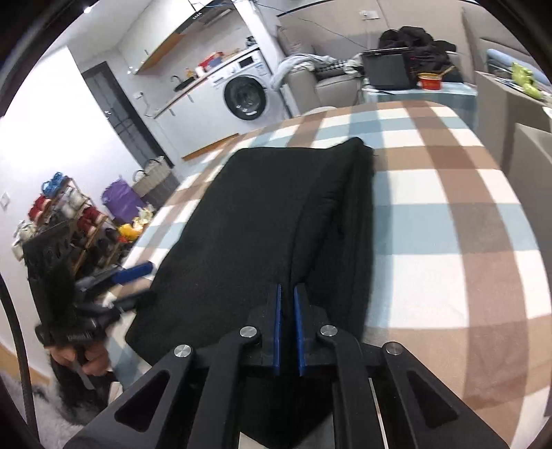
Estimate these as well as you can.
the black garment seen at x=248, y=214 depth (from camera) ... 25 cm
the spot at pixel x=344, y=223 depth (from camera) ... 19 cm
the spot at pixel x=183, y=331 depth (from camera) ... 17 cm
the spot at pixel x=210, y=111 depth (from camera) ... 223 cm
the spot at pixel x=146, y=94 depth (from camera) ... 222 cm
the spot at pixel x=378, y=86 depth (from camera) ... 85 cm
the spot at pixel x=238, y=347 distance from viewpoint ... 7 cm
